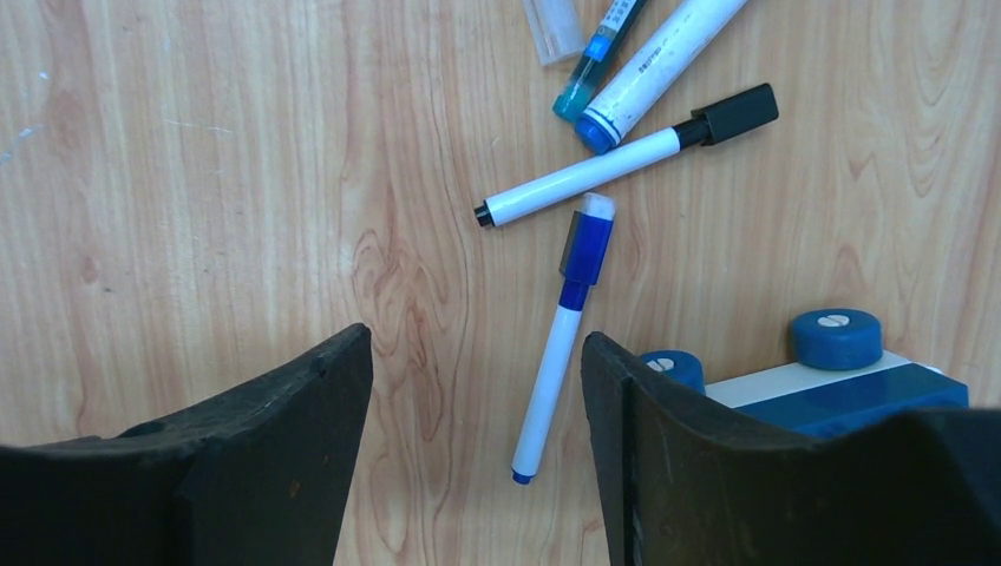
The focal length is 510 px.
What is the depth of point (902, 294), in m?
0.192
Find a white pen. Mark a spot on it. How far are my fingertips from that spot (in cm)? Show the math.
Where the fingertips would meet: pixel (475, 341), depth ≈ 14.9 cm
White pen: pixel (589, 236), depth ≈ 16.7 cm
Ahead = object depth - fingertip depth = 16.7 - 14.9 = 1.8 cm
Right of the fingertips ≈ 3.7 cm
Down from the fingertips ≈ -3.2 cm
Straight-line distance = sqrt(ahead^2 + right^2 + down^2) = sqrt(1.8^2 + 3.7^2 + (-3.2)^2) = 5.2 cm
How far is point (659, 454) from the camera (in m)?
0.079
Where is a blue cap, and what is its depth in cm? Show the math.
Location: (593, 135)
Edges: (577, 121), (609, 149)
Apparent size = sqrt((609 - 577)^2 + (149 - 121)^2) = 43 px
True size ≈ 1.4 cm
Depth = focal length * true size / apparent size = 510 * 1.4 / 43 = 16.6 cm
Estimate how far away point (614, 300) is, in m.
0.186
